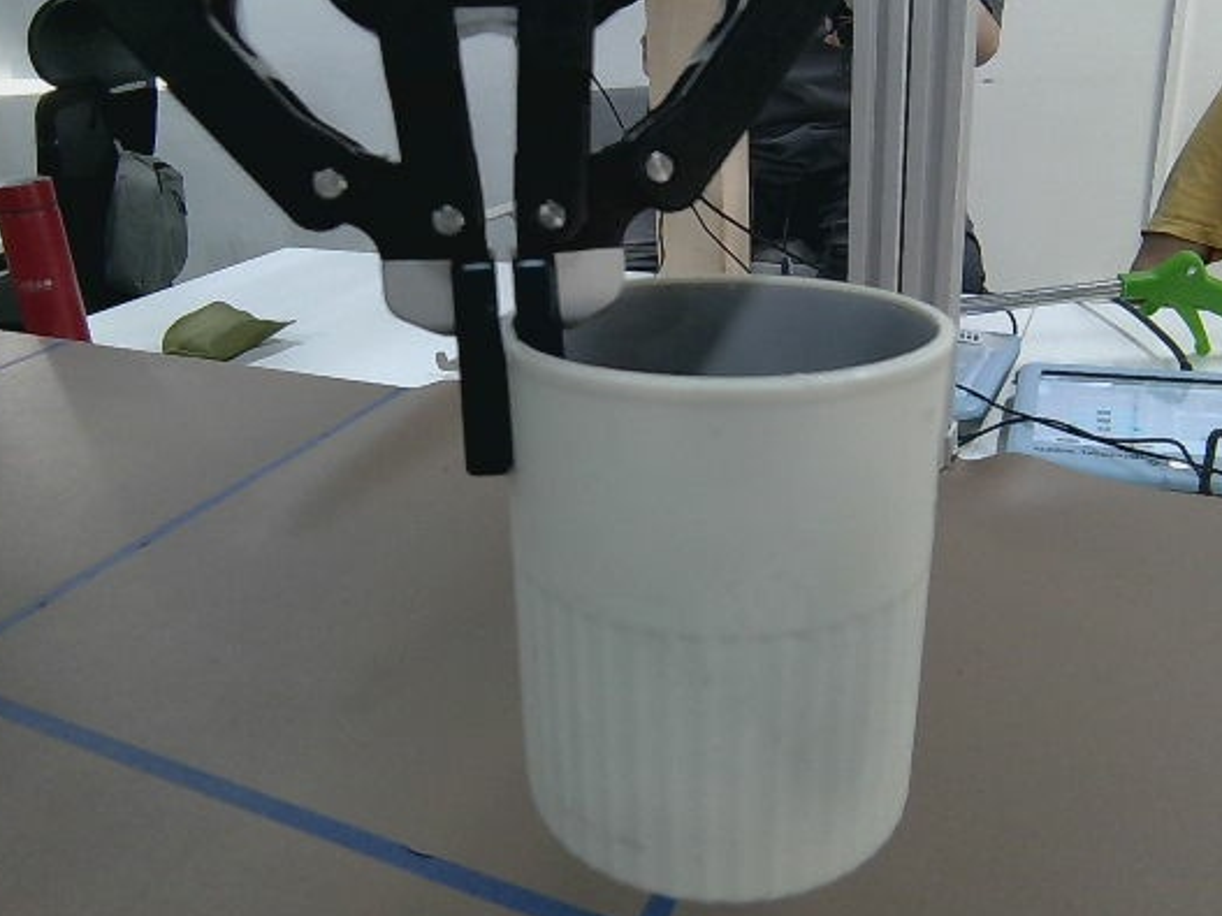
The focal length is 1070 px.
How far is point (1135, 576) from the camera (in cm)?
54.6
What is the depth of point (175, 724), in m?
0.481
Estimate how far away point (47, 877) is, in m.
0.399
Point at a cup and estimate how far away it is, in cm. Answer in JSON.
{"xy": [729, 448], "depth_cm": 15.9}
